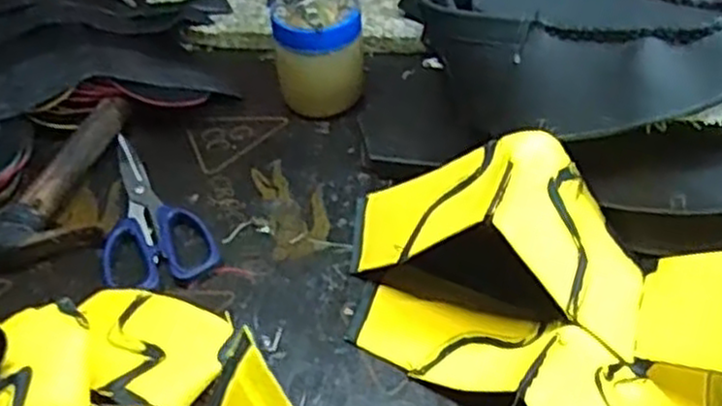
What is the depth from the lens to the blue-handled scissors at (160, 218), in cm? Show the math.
Edge pixels: (117, 136), (116, 286)
True span across the view ≈ 11.8 cm
Span in pixels = √((117 − 116)² + (286 − 136)²) = 150 px
Focal length ≈ 750 px
Depth = focal length × true span / span in pixels = 750 × 11.8 / 150 = 59.0 cm
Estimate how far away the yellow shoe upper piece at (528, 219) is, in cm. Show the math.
Edge pixels: (366, 198), (641, 289)
True span across the view ≈ 18.9 cm
Span in pixels = √((641 − 366)² + (289 − 198)²) = 290 px
Depth = focal length × true span / span in pixels = 750 × 18.9 / 290 = 48.9 cm
